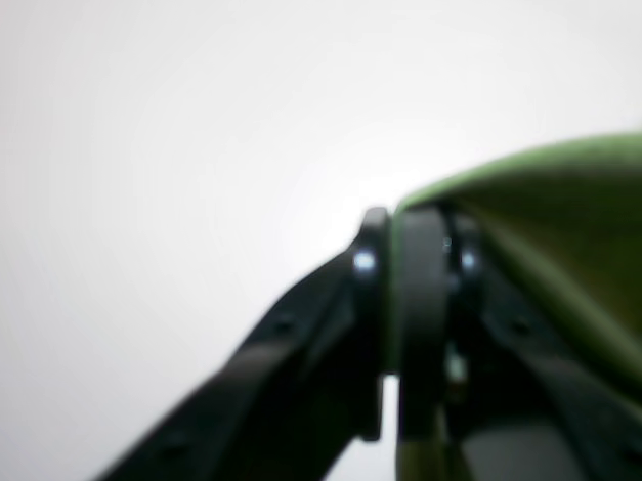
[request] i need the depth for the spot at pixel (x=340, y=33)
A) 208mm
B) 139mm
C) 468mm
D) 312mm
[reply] D
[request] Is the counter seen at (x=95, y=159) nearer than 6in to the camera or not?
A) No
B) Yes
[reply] A
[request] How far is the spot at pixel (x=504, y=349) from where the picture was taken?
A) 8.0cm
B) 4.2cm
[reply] A
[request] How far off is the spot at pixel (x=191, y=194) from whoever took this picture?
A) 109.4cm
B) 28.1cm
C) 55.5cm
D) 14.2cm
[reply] B
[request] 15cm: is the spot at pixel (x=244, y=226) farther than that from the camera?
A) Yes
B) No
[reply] A
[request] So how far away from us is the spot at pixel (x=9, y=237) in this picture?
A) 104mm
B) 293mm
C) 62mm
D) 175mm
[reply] B
